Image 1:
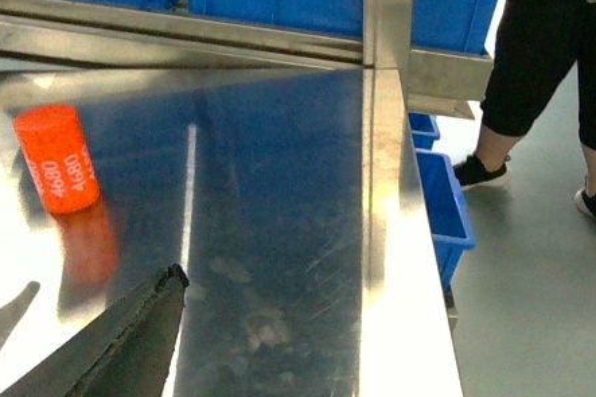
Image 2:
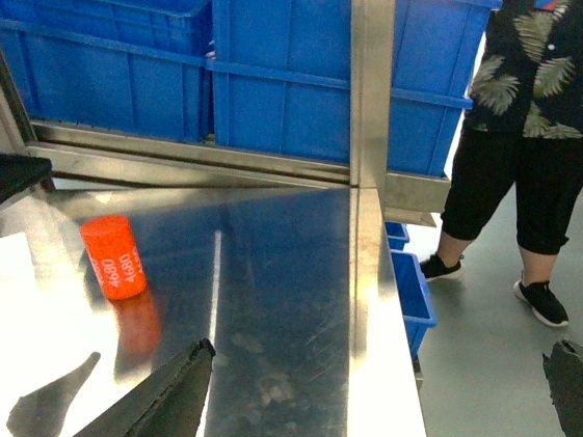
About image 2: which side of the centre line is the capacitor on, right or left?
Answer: Left
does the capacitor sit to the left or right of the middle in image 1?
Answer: Left
